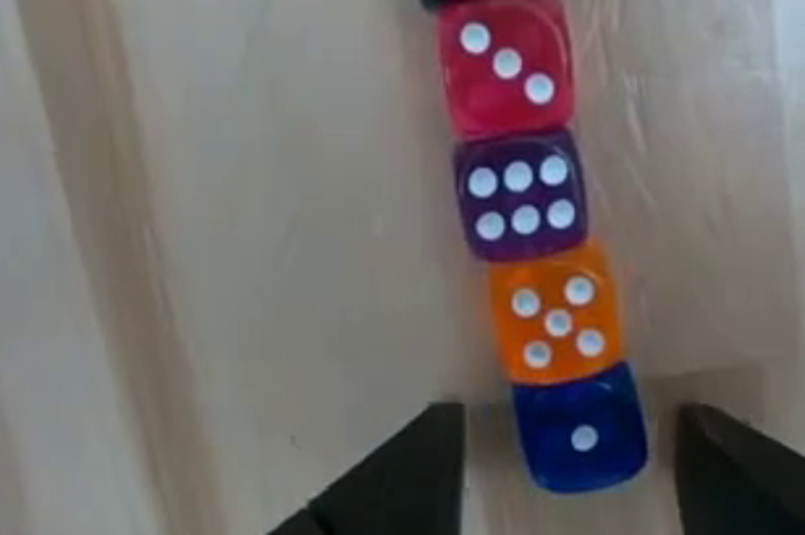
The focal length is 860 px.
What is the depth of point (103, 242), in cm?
10.6
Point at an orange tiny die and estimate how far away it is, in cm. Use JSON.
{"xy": [551, 292], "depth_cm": 9.4}
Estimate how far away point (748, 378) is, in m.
0.109
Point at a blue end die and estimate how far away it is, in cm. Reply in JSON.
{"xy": [580, 418], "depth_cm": 9.7}
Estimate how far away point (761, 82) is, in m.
0.102
